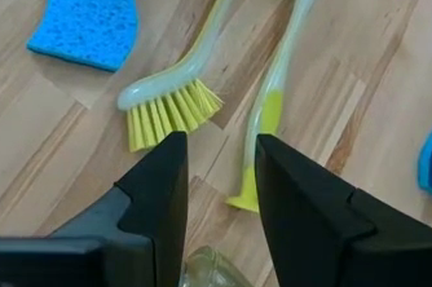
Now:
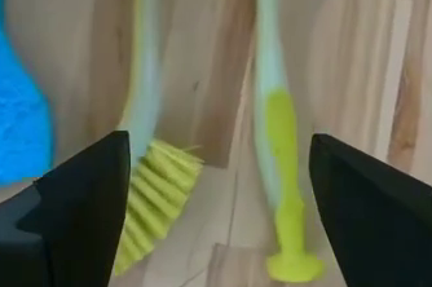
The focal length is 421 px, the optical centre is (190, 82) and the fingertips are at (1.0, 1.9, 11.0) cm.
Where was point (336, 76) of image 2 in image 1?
[309, 107]
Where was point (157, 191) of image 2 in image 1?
[187, 106]
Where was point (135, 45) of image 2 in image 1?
[205, 24]
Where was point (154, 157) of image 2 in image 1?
[196, 87]
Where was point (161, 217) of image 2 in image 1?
[183, 124]
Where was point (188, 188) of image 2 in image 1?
[206, 116]
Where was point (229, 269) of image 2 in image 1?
[197, 198]
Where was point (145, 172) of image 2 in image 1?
[185, 93]
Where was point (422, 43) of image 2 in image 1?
[364, 112]
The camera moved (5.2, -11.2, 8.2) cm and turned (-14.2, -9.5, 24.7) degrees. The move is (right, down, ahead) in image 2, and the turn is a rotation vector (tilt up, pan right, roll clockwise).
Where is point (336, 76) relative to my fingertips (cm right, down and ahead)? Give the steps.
In image 1: (309, 107)
Lens distortion: small
Without the rotation = (309, 107) rotated by (14.2, 9.5, -24.7) degrees = (368, -71)
Parallax in y = -71 - 76 = -147 px
Pixels from centre = -71 - 82 = -153 px
Depth = (focal length × move down - pixels from centre × move ahead) / parallax = (421 × (-11.2) - (-153) × 8.2) / (-147) = (-4715.2 - (-1254.6)) / (-147) = -3460.6 / (-147) = 23.5 cm
Right of the camera = (x - centre x) × depth / focal length = (336 - 190) × 23.5 / 421 = 8.1 cm
Down from the camera = (y - centre y) × depth / focal length = (76 - 82) × 23.5 / 421 = -0.3 cm
Offset = (right, down, depth) - fingertips = (8.1, -0.3, 23.5) - (1.0, 1.9, 11.0) = (7.1, -2.2, 12.5) cm
If I closed now, would that point be between the fingertips? no
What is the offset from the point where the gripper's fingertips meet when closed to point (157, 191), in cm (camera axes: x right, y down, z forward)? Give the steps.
In image 1: (187, 106)
Lens distortion: small
Without the rotation = (187, 106) rotated by (14.2, 9.5, -24.7) degrees = (244, -13)
Parallax in y = -13 - 191 = -204 px
Pixels from centre = -13 - 82 = -95 px
Depth = (focal length × move down - pixels from centre × move ahead) / parallax = (421 × (-11.2) - (-95) × 8.2) / (-204) = (-4715.2 - (-779)) / (-204) = -3936.2 / (-204) = 19.3 cm
Right of the camera = (x - centre x) × depth / focal length = (157 - 190) × 19.3 / 421 = -1.5 cm
Down from the camera = (y - centre y) × depth / focal length = (191 - 82) × 19.3 / 421 = 5.0 cm
Offset = (right, down, depth) - fingertips = (-1.5, 5.0, 19.3) - (1.0, 1.9, 11.0) = (-2.5, 3.1, 8.3) cm
If I closed now, would that point be between the fingertips? no
